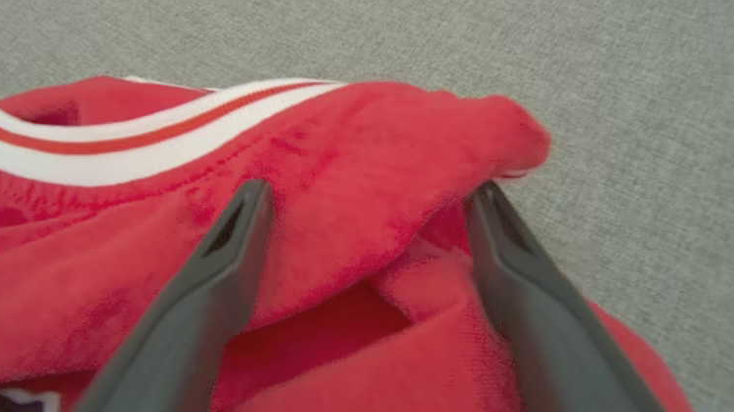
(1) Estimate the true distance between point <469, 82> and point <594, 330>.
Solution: 11.7 cm
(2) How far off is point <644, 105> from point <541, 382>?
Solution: 12.6 cm
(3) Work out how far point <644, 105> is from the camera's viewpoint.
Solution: 16.2 cm
